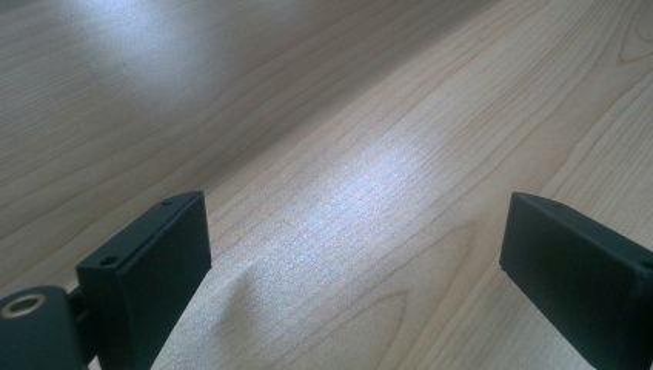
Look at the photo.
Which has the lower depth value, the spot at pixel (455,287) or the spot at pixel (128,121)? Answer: the spot at pixel (455,287)
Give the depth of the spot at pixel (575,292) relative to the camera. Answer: approx. 0.069 m
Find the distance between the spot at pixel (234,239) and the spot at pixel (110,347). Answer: approx. 0.066 m
